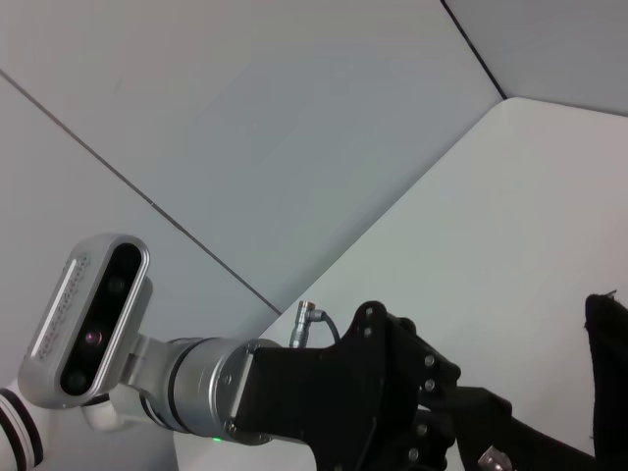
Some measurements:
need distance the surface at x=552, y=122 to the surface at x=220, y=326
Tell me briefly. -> Close to 46.4 cm.
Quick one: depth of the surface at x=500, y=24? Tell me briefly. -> About 65.8 cm from the camera.
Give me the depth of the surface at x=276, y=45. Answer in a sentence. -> The depth is 65.9 cm.
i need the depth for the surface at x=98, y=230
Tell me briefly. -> Close to 66.1 cm.
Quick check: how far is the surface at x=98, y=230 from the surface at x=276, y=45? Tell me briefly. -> About 28.3 cm apart.
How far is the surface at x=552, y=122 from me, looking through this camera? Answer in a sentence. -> The surface at x=552, y=122 sits about 66.9 cm away.
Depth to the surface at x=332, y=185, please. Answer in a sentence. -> I'd estimate 74.1 cm.
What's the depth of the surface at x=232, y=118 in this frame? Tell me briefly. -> Roughly 66.9 cm.
